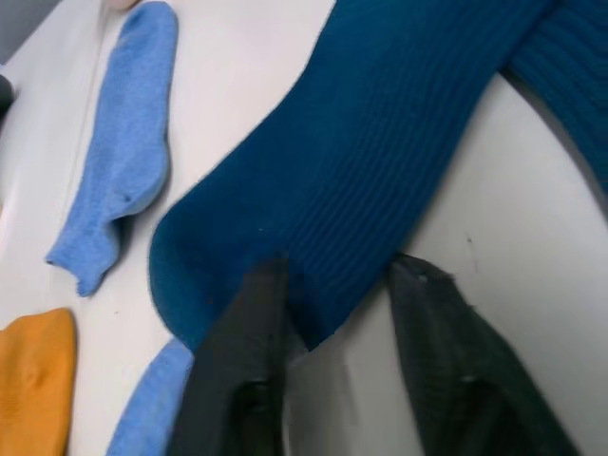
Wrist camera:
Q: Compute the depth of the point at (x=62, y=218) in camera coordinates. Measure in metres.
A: 0.241 m
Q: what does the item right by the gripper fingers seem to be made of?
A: it looks like ribbed knit fabric.
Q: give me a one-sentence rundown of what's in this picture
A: a dark two-fingered gripper is over a white surface with dark blue, light blue and orange socks lying on it.
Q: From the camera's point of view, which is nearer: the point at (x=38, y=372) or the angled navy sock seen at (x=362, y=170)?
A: The angled navy sock seen at (x=362, y=170)
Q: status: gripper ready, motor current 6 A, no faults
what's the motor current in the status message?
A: the motor current is 6 A.
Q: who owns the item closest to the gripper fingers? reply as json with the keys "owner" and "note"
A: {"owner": null, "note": "can't tell who owns it from a photo"}
